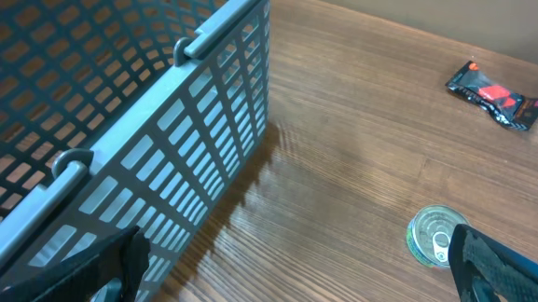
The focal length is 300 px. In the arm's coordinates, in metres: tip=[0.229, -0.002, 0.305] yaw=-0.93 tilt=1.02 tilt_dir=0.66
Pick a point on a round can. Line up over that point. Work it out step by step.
Round can: at (434, 223)
Going straight down, the gripper lands: below the image
Offset right in the image ≈ 0.164 m
Offset up in the image ≈ 0.088 m
Image right, in the arm's axes = (cos(yaw), sin(yaw)) = (cos(-0.93), sin(-0.93)) = (0.598, -0.802)
Image up, in the arm's axes = (-sin(yaw), cos(yaw)) = (0.802, 0.598)
Move = offset right × image right + offset up × image up = 0.164 × (0.598, -0.802) + 0.088 × (0.802, 0.598) = (0.169, -0.079) m
Goal = tip + move = (0.229, -0.002) + (0.169, -0.079) = (0.398, -0.081) m
Distance to move = √(0.169² + (-0.079)²) = 0.187 m
Lined up to begin with (within 0.02 m)? 0.187 ≥ 0.02, so no
